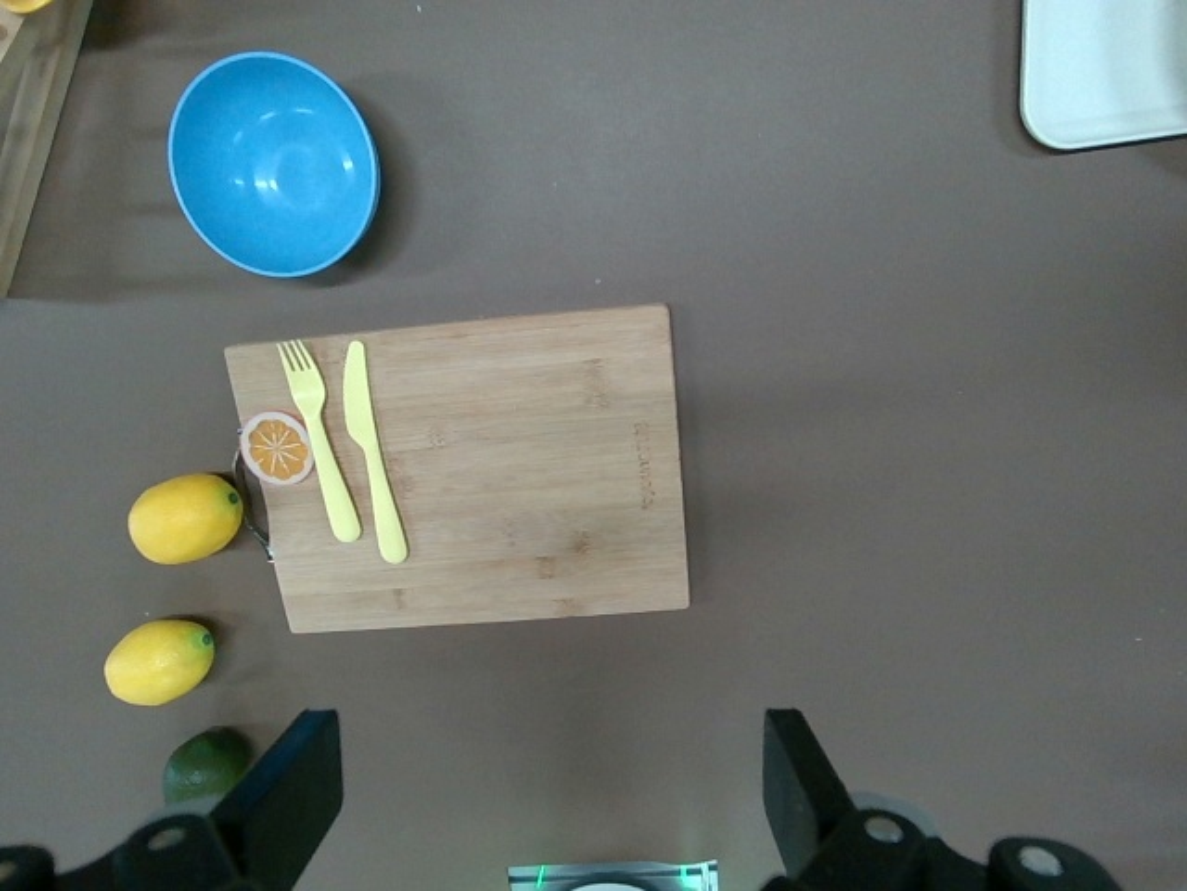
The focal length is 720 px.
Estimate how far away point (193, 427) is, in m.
0.56
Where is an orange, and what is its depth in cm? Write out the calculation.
Pixel: (273, 440)
Opposite edges: (276, 413), (276, 483)
Apparent size = 483 - 413 = 70 px
True size ≈ 5.5 cm
Distance = focal length * true size / apparent size = 720 * 5.5 / 70 = 56.6 cm
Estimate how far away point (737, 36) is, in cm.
47.4
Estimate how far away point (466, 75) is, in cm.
48.8
